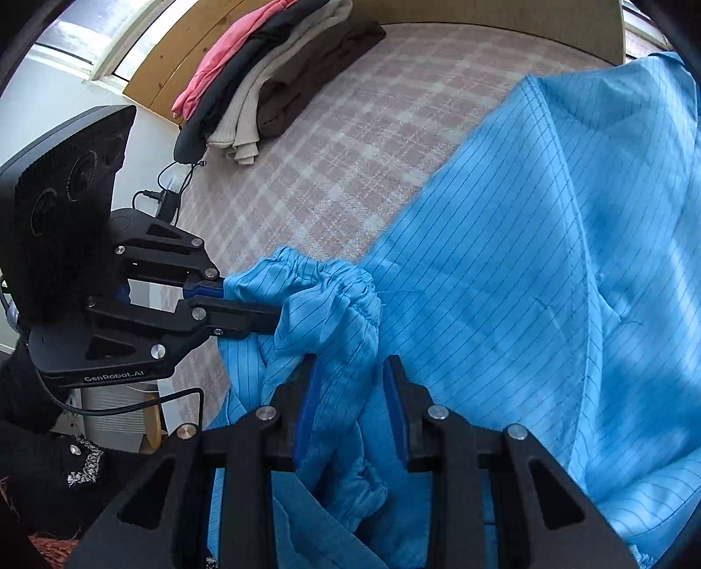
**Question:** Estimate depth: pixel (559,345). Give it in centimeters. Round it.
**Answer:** roughly 8 centimeters

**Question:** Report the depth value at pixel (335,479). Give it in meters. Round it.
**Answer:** roughly 0.12 meters

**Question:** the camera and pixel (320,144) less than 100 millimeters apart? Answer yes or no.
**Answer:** no

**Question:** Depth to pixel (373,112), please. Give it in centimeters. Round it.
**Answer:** roughly 20 centimeters

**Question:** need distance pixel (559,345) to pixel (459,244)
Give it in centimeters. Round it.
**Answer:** roughly 7 centimeters

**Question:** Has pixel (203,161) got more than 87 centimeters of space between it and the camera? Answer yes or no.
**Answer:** no

